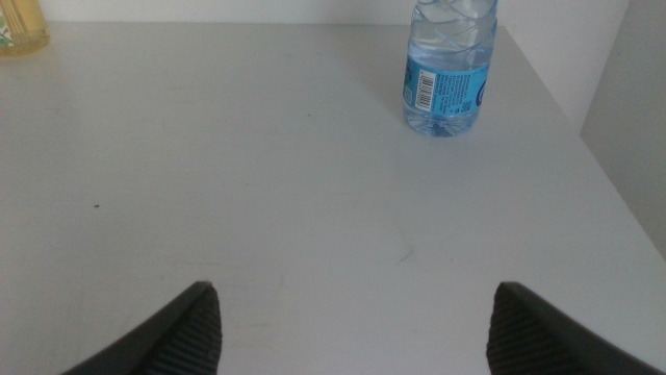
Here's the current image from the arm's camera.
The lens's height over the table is twenty-two centimetres.
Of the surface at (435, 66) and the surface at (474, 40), the surface at (474, 40) is higher.
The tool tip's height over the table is twelve centimetres.
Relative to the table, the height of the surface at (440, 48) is eight centimetres.
